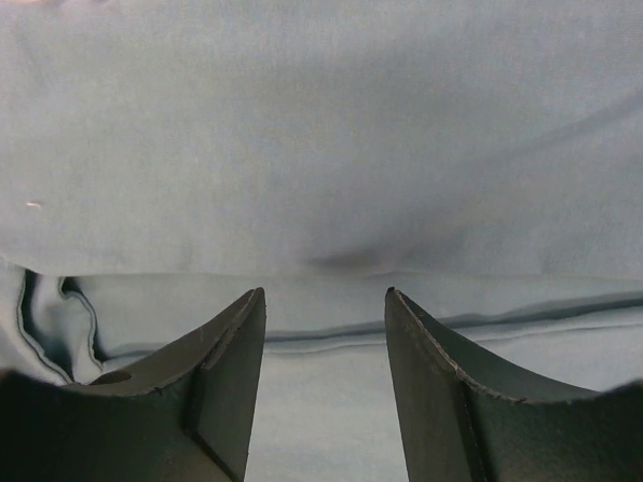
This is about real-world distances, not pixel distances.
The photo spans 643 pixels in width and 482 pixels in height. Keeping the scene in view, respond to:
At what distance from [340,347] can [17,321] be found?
17.3 centimetres

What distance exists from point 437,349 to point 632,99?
0.115 meters

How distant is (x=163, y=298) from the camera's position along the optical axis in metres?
0.208

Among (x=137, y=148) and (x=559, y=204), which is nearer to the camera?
(x=559, y=204)

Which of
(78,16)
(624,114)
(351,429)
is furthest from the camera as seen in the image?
(351,429)

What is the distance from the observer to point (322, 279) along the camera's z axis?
0.186m

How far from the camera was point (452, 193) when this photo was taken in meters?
0.160

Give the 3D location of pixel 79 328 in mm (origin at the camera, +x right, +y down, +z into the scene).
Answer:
(-130, 47, 226)

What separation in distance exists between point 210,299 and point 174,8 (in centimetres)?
12.2

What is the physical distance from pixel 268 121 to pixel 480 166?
0.268ft

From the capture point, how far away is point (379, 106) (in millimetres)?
154

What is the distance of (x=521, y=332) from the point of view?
0.580 ft

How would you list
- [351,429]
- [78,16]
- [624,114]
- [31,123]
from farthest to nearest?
1. [351,429]
2. [31,123]
3. [78,16]
4. [624,114]

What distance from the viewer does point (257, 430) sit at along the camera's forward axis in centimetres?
23.0

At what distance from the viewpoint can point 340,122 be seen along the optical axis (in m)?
0.159

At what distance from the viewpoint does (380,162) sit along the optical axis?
0.162 metres

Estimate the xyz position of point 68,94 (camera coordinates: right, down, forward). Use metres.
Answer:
(-0.105, -0.061, 0.177)

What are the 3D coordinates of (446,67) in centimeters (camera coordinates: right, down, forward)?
(4.3, -6.0, 14.5)

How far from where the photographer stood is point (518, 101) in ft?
0.473

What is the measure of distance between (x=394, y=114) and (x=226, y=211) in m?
0.081

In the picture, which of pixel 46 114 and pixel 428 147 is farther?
pixel 46 114

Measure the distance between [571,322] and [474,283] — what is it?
1.69 inches

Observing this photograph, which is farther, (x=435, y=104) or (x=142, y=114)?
(x=142, y=114)
